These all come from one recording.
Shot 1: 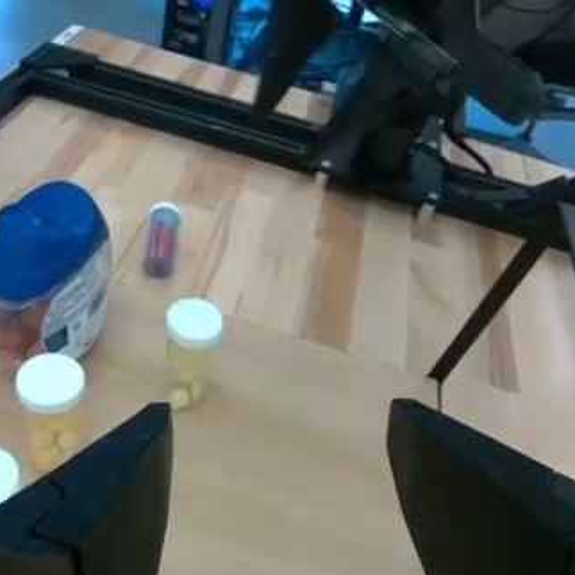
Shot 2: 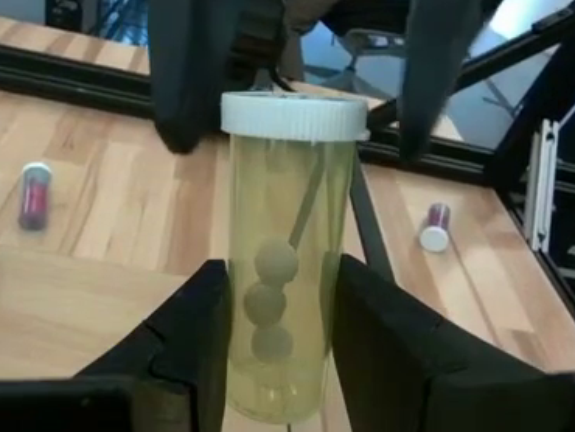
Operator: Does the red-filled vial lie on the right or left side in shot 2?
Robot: Left
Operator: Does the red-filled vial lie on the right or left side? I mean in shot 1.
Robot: Left
